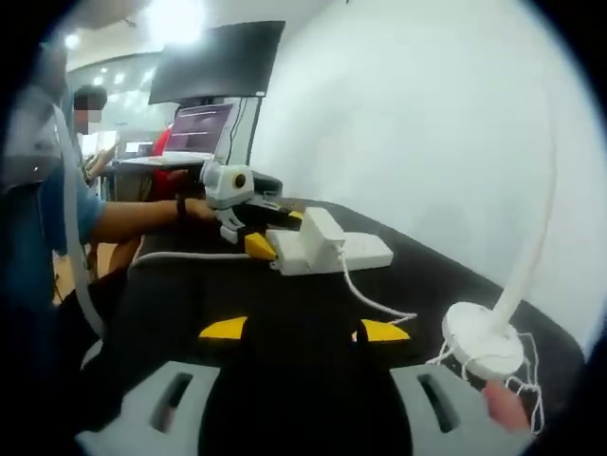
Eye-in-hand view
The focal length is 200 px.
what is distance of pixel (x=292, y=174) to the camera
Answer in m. 1.346 m.
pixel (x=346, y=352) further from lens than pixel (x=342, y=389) Yes.
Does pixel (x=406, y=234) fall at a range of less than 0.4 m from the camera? No.
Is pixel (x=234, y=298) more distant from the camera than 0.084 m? Yes.
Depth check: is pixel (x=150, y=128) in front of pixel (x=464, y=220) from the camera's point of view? No.
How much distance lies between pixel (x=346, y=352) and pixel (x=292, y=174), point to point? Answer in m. 1.299 m.
